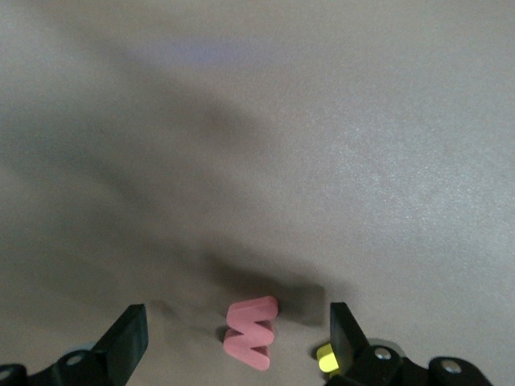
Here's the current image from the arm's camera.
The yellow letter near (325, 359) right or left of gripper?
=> Right.
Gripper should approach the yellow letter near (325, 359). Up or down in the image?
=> Down.
